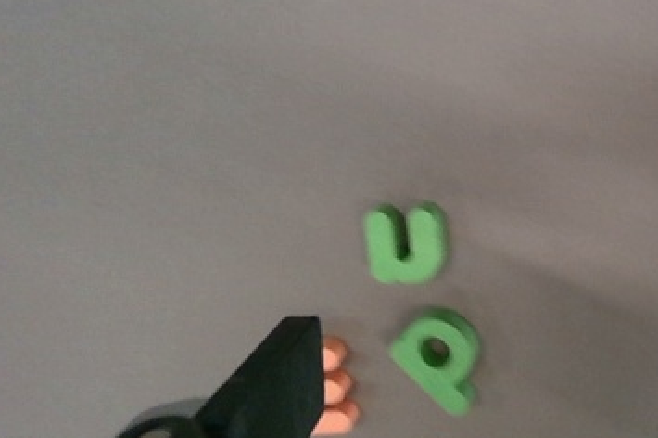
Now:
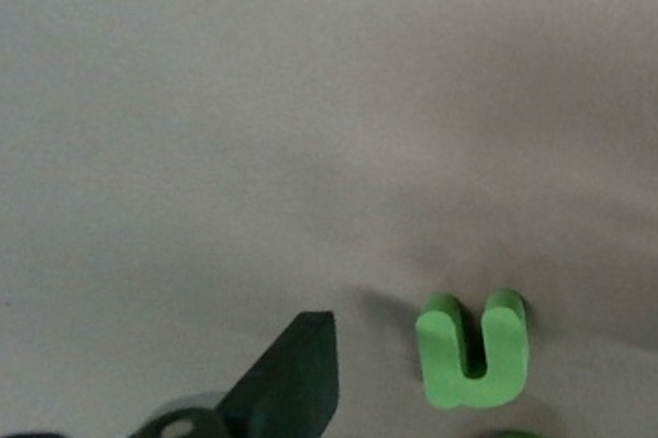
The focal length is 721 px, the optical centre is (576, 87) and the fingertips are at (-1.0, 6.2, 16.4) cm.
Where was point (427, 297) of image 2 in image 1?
[373, 205]
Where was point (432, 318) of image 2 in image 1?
[374, 216]
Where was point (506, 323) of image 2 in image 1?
[427, 224]
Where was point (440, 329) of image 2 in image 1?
[379, 225]
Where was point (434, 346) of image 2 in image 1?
[375, 237]
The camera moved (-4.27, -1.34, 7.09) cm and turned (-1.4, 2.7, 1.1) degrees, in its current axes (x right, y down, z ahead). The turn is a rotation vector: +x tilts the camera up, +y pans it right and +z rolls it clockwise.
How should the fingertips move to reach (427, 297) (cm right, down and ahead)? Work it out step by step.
Match in image 1: (373, 205)
Lens distortion: small
Without the rotation = (373, 205) rotated by (1.4, -2.7, -1.1) degrees = (339, 193)
Shift in y = 193 - 297 = -104 px
Pixels from centre = 193 - 87 = 106 px
Depth = (focal length × move down - pixels from centre × move ahead) / shift = (721 × (-1.34) - 106 × 7.09) / (-104) = (-966.14 - 751.54) / (-104) = -1717.68 / (-104) = 16.5 cm
Right of the camera = (x - centre x) × depth / focal length = (427 - 576) × 16.5 / 721 = -3.4 cm
Down from the camera = (y - centre y) × depth / focal length = (297 - 87) × 16.5 / 721 = 4.8 cm
Offset = (right, down, depth) - fingertips = (-3.4, 4.8, 16.5) - (-1.0, 6.2, 16.4) = (-2.4, -1.4, 0.1) cm
Between the fingers? maybe
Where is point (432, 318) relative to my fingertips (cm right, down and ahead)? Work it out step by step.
Match in image 1: (374, 216)
Lens distortion: small
Without the rotation = (374, 216) rotated by (1.4, -2.7, -1.1) degrees = (340, 204)
Shift in y = 204 - 318 = -114 px
Pixels from centre = 204 - 87 = 117 px
Depth = (focal length × move down - pixels from centre × move ahead) / shift = (721 × (-1.34) - 117 × 7.09) / (-114) = (-966.14 - 829.53) / (-114) = -1795.67 / (-114) = 15.8 cm
Right of the camera = (x - centre x) × depth / focal length = (432 - 576) × 15.8 / 721 = -3.2 cm
Down from the camera = (y - centre y) × depth / focal length = (318 - 87) × 15.8 / 721 = 5.1 cm
Offset = (right, down, depth) - fingertips = (-3.2, 5.1, 15.8) - (-1.0, 6.2, 16.4) = (-2.2, -1.1, -0.6) cm
Between the fingers? maybe
